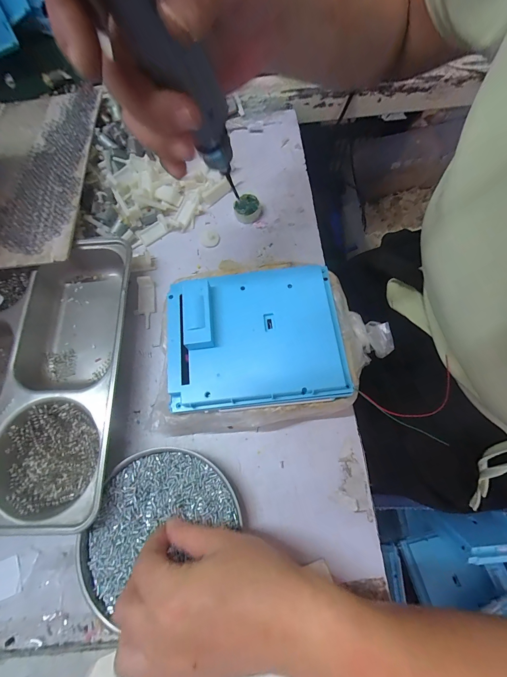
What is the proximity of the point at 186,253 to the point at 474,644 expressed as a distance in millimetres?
408

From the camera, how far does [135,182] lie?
0.387m

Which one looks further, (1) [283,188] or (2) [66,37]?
(1) [283,188]

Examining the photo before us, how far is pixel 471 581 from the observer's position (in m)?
0.510

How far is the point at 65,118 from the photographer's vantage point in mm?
389

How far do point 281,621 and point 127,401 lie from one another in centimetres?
22.6

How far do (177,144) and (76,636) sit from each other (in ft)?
1.229

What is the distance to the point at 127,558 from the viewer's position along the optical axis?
0.823 feet

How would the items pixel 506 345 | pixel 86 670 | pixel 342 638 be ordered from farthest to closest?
pixel 86 670, pixel 506 345, pixel 342 638

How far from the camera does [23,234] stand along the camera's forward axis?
32.6 centimetres

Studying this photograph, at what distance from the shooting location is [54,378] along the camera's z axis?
0.318m

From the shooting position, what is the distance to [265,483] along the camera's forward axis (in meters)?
0.283

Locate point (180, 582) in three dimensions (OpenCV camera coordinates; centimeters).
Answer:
(-4.4, 14.9, 18.2)

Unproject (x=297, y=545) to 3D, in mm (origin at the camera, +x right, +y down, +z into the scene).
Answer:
(39, 183, 265)

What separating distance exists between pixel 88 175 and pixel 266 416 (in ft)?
1.210

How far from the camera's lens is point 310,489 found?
280 millimetres

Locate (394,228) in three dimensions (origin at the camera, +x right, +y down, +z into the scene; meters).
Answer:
(0.449, -0.351, 0.951)

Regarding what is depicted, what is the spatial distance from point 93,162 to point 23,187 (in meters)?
0.090

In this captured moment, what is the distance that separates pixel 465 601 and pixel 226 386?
1.953ft

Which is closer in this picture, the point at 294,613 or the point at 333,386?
the point at 294,613

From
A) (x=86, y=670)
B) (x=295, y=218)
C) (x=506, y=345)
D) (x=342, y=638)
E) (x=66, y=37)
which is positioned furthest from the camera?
(x=295, y=218)

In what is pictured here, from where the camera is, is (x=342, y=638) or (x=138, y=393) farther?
(x=138, y=393)

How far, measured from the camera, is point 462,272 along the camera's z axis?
229 millimetres
